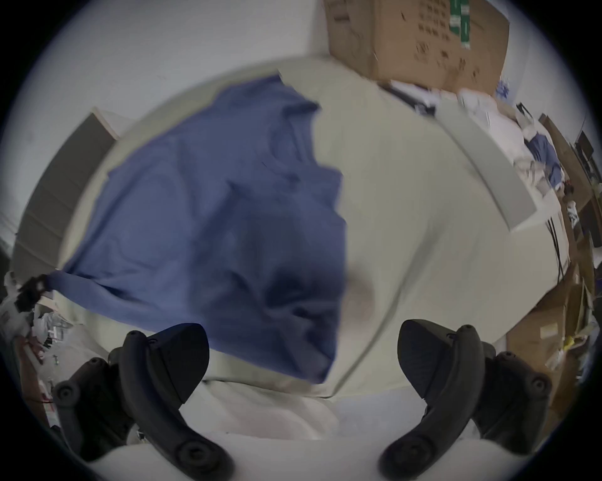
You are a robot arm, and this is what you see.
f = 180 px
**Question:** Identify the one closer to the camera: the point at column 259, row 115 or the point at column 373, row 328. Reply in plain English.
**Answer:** The closer one is the point at column 373, row 328.

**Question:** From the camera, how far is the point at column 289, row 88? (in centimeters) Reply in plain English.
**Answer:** Somewhere near 32.0 centimetres.

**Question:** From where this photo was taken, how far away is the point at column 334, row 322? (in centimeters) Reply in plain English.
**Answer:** Maybe 13.6 centimetres.

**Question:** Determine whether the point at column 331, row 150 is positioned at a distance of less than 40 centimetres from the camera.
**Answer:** yes

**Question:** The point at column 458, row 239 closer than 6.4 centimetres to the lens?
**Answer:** no

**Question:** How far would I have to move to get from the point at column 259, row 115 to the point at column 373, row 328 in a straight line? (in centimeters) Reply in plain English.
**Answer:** About 36.1 centimetres, straight-line.

